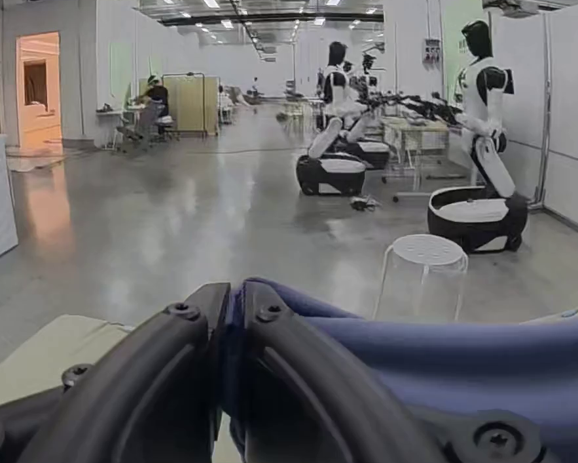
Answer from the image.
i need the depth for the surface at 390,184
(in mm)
Approx. 4339mm
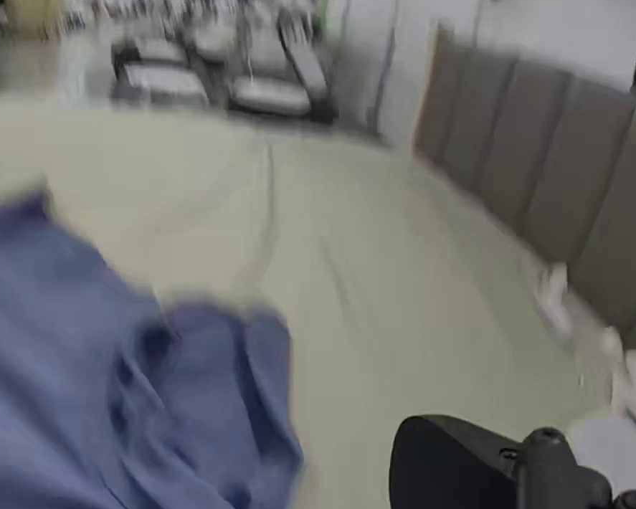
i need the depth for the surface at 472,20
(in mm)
Approx. 2320mm
